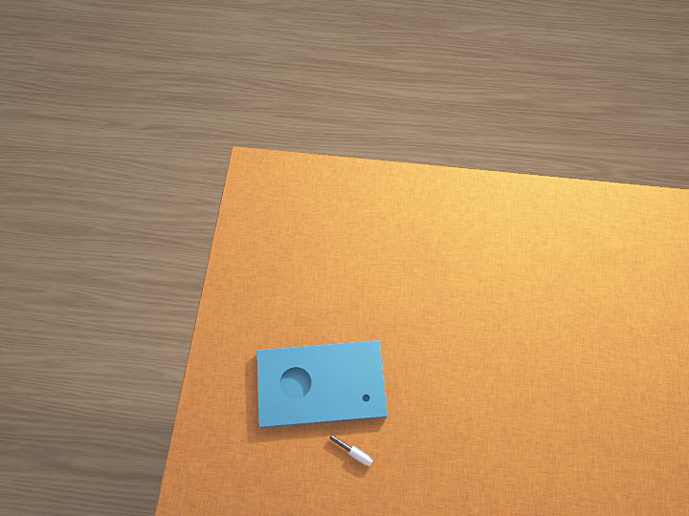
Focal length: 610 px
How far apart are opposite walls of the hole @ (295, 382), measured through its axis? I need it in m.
0.04
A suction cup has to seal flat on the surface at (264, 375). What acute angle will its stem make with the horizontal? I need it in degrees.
90
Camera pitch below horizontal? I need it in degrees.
69
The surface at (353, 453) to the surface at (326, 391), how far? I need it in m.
0.08
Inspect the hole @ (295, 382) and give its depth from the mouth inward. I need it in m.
0.01
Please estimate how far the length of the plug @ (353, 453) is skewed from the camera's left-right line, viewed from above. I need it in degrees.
33
